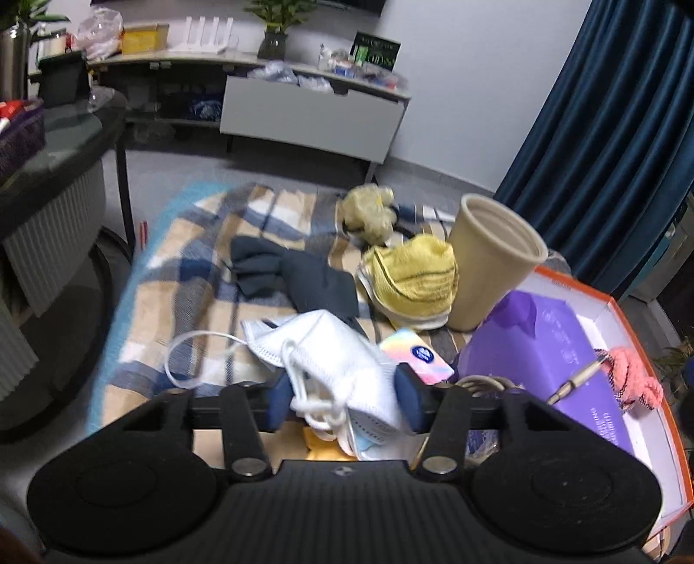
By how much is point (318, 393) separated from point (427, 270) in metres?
0.144

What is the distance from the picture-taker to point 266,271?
245 mm

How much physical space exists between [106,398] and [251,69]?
3.773ft

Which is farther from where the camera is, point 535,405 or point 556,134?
point 556,134

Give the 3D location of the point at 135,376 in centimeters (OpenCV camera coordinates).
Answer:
(-13.4, 5.2, 17.0)

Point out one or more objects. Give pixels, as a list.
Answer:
- pastel tissue packet [417, 356]

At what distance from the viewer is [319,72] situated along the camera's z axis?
0.942 metres

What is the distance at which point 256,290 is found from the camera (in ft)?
0.812

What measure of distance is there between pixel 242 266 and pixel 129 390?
0.128 meters

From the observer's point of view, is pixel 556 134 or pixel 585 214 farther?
pixel 556 134

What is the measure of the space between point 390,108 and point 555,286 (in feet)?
2.862

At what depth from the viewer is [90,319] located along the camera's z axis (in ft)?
1.809

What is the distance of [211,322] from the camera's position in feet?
0.748

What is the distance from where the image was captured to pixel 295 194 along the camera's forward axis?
0.363 metres

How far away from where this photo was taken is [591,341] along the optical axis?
0.349 meters

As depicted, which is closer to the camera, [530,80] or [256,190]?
[256,190]

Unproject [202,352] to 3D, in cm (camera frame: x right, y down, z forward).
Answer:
(-9.9, 3.9, 20.5)

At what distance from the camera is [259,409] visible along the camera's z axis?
0.094m
